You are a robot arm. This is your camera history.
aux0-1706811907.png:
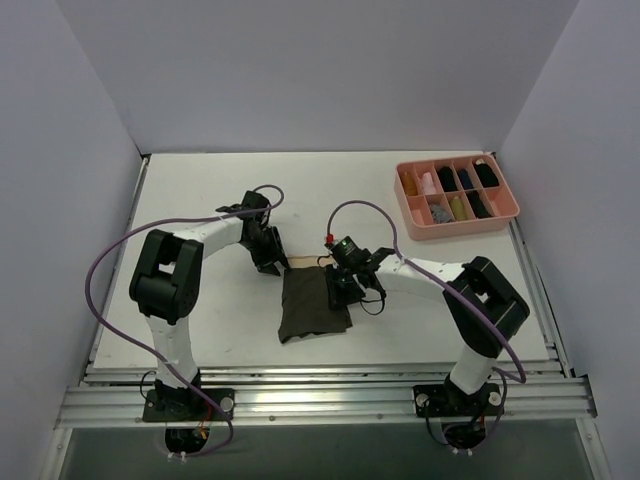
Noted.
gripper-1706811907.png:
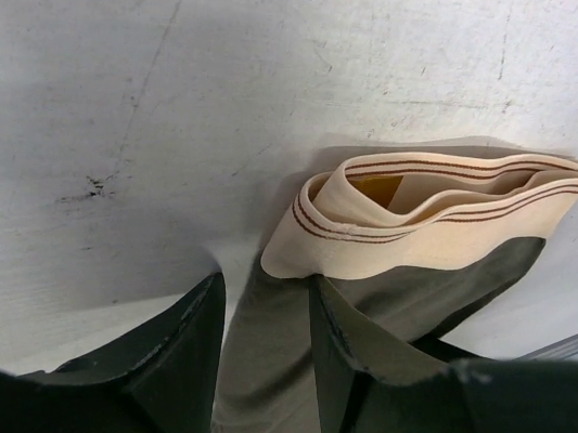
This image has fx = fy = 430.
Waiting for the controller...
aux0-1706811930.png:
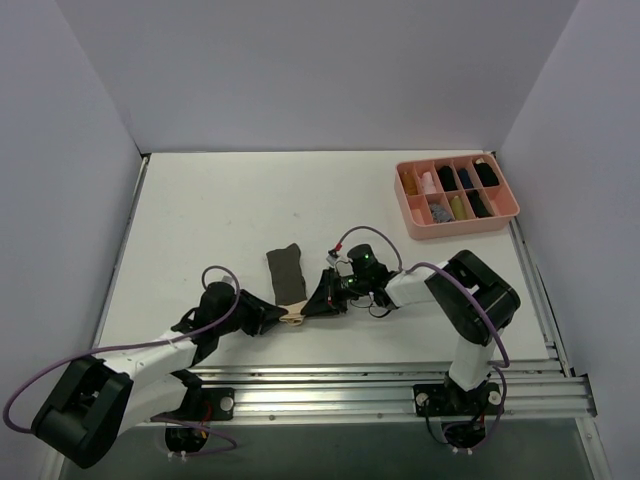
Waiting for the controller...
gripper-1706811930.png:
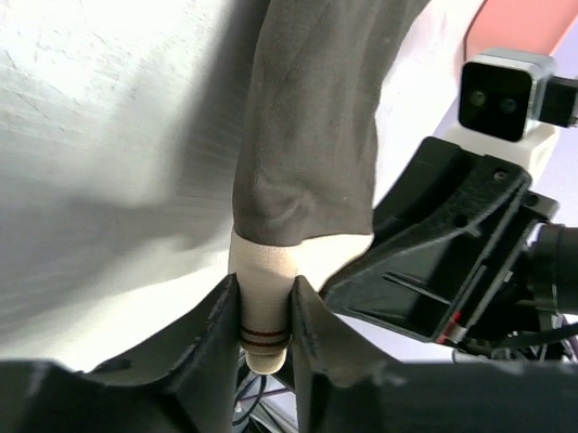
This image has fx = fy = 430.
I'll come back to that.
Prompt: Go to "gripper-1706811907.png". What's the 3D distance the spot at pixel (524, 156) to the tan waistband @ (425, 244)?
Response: 0.054 m.

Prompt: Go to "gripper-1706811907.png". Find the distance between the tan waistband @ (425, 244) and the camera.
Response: 0.173 m.

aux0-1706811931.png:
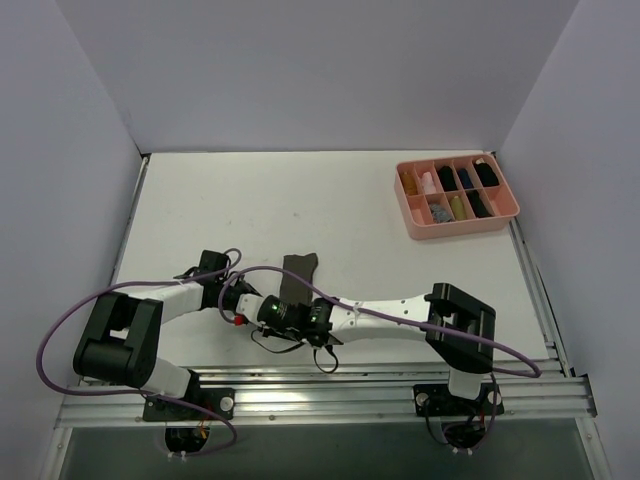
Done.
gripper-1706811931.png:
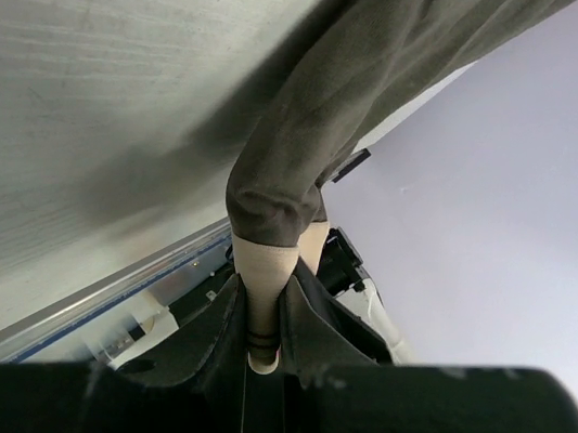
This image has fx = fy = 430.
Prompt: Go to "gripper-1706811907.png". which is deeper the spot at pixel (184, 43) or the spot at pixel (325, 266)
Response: The spot at pixel (325, 266).

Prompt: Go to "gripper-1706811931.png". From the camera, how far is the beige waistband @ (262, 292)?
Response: 0.131 m.

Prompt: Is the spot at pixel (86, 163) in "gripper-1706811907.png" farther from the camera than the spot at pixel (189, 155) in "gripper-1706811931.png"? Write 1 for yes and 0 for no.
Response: 0

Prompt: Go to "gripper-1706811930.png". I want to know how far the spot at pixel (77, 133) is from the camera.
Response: 0.099 m.

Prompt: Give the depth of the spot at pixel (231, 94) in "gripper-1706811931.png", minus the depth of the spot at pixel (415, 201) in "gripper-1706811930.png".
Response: -0.106 m.

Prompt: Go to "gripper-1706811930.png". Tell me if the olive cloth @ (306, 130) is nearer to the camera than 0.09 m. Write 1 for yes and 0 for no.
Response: 0

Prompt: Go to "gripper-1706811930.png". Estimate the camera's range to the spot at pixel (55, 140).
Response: 0.095 m.

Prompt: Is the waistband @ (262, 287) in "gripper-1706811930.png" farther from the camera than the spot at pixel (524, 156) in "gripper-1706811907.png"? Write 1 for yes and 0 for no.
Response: 0

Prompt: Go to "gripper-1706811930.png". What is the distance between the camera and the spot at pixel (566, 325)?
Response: 0.274 m.

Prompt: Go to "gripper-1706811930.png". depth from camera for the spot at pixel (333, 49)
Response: 0.125 m.

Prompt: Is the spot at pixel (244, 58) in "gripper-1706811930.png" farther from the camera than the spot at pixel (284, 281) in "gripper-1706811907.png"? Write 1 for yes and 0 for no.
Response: 0

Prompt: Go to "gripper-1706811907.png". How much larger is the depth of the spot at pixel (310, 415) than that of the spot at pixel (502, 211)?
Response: 0.086 m.

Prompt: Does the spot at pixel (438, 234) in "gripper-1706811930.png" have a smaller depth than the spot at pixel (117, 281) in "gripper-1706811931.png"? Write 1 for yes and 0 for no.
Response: 1

